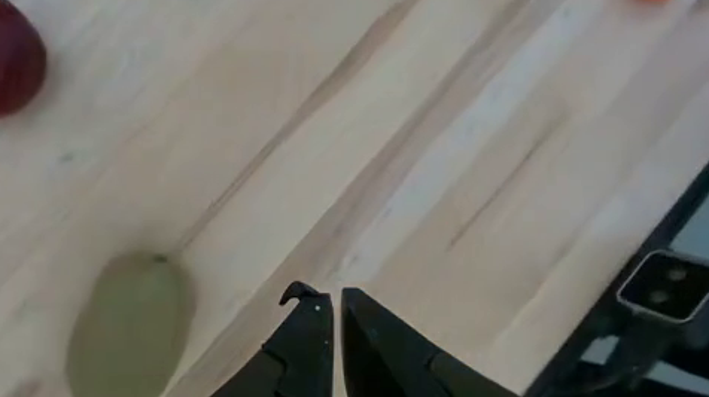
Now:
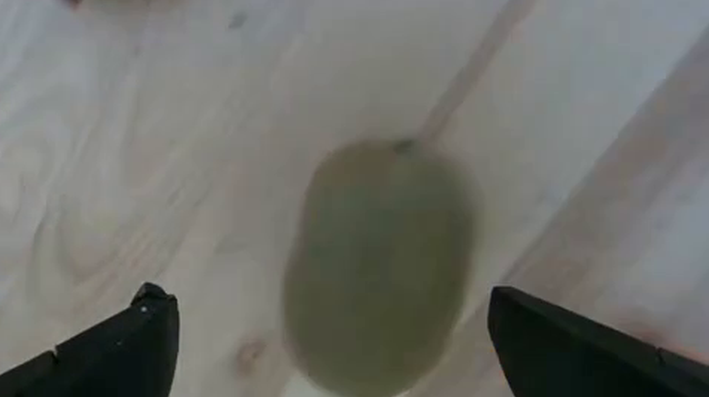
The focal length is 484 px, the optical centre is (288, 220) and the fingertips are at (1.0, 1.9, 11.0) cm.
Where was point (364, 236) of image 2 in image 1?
[126, 313]
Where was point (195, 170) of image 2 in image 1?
[10, 252]
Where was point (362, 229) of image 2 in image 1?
[126, 308]
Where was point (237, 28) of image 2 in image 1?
[64, 163]
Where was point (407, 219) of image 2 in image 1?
[155, 304]
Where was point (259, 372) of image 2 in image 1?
out of view
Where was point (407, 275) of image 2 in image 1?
[149, 341]
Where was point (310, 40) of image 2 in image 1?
[111, 182]
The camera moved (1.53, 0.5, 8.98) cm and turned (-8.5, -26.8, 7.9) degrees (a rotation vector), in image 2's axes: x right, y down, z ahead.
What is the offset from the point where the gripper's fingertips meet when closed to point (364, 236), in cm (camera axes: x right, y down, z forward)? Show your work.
Match in image 1: (126, 313)
Lens distortion: small
Corrected for the turn = (126, 313) rotated by (8.5, 26.8, -7.9) degrees = (368, 242)
Disparity in y = 242 − 236 = 6 px, too small to triangulate
Depth by eye ≈ 14.9 cm
Right of the camera = (x − centre x) × depth / focal length = (364 − 288) × 14.9 / 484 = 2.3 cm
Down from the camera = (y − centre y) × depth / focal length = (236 − 220) × 14.9 / 484 = 0.5 cm
Offset = (right, down, depth) − fingertips = (2.3, 0.5, 14.9) − (1.0, 1.9, 11.0) = (1.3, -1.4, 3.9) cm
Would the fingertips close on that exact spot? no
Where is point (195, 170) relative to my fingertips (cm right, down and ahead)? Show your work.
Match in image 1: (10, 252)
Lens distortion: small
Corrected for the turn = (10, 252) rotated by (8.5, 26.8, -7.9) degrees = (263, 198)
Disparity in x = 263 − 195 = 68 px
Pixels from centre = 263 − 288 = -25 px
Depth = (focal length × move right − pixels from centre × move ahead) / disparity = (484 × 1.53 − (-25) × 8.98) / 68 = (740.52 − (-224.5)) / 68 = 965.02 / 68 = 14.2 cm
Right of the camera = (x − centre x) × depth / focal length = (195 − 288) × 14.2 / 484 = -2.7 cm
Down from the camera = (y − centre y) × depth / focal length = (170 − 220) × 14.2 / 484 = -1.5 cm
Offset = (right, down, depth) − fingertips = (-2.7, -1.5, 14.2) − (1.0, 1.9, 11.0) = (-3.7, -3.4, 3.2) cm
Would the fingertips close on that exact spot? no
